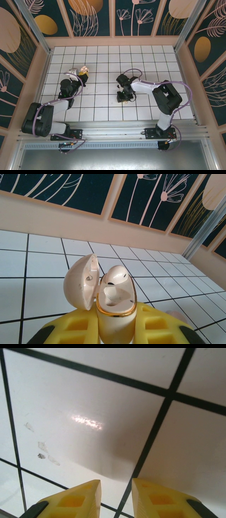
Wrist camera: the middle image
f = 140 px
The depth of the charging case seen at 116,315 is 3 inches.
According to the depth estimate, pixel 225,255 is 28 inches from the camera.
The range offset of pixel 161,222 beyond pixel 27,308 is 15 inches.
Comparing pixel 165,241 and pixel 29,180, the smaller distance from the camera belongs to pixel 29,180.
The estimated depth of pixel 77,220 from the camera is 19 inches.
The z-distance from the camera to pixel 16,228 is 16 inches.
